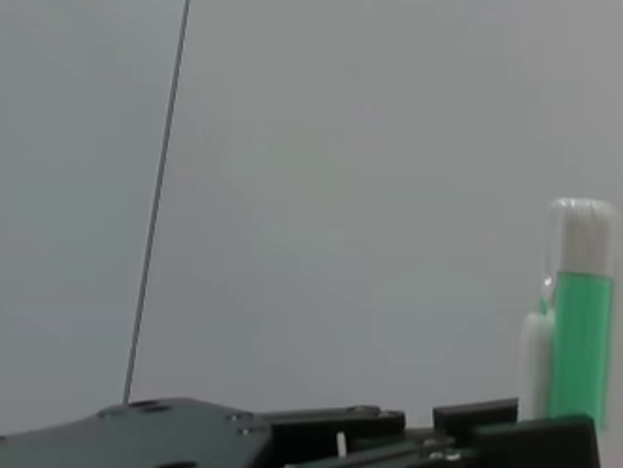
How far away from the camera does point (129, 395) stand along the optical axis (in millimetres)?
639

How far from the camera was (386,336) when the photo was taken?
23.10 inches

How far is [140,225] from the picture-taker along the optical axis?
68.0 centimetres

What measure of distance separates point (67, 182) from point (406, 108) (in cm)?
22.7

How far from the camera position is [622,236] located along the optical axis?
558mm

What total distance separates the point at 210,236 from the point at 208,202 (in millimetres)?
22

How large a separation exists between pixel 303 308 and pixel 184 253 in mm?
88

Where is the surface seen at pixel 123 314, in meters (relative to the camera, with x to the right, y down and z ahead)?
(-0.109, 0.047, 0.662)

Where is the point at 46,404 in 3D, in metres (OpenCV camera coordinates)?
(-0.154, 0.099, 0.662)

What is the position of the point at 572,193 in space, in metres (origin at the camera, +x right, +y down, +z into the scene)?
(0.130, -0.020, 0.576)

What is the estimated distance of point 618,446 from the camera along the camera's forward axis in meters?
0.526

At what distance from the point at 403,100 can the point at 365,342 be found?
0.458 ft

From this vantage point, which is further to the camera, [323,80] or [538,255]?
[323,80]

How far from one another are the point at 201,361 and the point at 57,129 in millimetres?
206

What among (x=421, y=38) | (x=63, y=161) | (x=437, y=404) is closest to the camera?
(x=437, y=404)

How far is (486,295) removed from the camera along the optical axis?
57.4cm

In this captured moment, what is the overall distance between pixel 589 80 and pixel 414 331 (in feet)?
0.519

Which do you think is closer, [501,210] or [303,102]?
[501,210]

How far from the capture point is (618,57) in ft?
1.947

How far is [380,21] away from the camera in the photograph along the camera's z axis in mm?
662

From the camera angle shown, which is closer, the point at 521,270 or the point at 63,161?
the point at 521,270

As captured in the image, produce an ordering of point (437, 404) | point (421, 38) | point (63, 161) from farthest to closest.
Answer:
point (63, 161), point (421, 38), point (437, 404)

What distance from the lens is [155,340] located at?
2.118 ft
